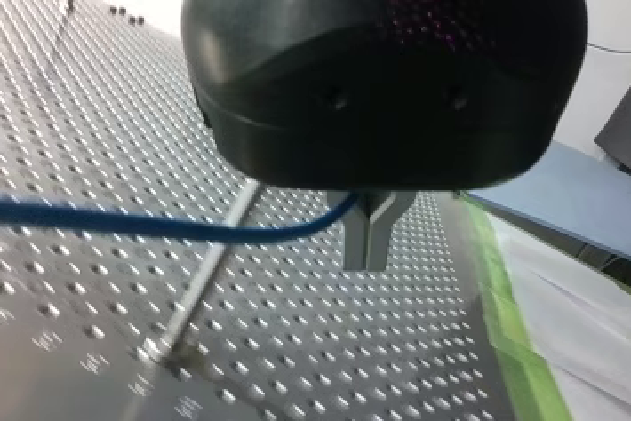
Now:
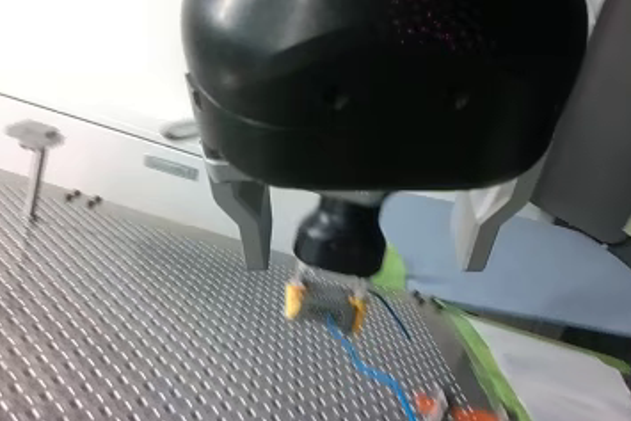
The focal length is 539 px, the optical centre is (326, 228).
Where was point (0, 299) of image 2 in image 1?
[10, 38]
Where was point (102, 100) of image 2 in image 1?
out of view
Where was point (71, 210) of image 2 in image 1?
[111, 16]
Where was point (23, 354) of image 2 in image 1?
[13, 72]
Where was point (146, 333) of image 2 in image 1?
[141, 104]
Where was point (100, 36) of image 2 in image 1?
out of view
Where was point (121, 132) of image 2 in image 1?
out of view
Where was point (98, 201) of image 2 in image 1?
[140, 21]
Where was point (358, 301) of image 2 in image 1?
hidden
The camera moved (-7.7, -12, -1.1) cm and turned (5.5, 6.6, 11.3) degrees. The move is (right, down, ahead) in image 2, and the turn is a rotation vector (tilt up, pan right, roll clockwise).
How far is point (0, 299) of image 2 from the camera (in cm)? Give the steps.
In image 1: (10, 38)
Lens distortion: small
Without the rotation = (10, 38) rotated by (-5.5, -6.6, -11.3) degrees = (-99, 156)
Shift in y = 156 - 299 = -143 px
Pixels from centre = 156 - 228 = -72 px
Depth = (focal length * move down - pixels from centre * move ahead) / shift = (539 * (-12) - (-72) * (-1.1)) / (-143) = (-6468 - 79.2) / (-143) = -6547.2 / (-143) = 45.8 cm
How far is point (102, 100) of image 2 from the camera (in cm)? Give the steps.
In image 1: out of view, so can't triangulate
Depth ~ 121.0 cm
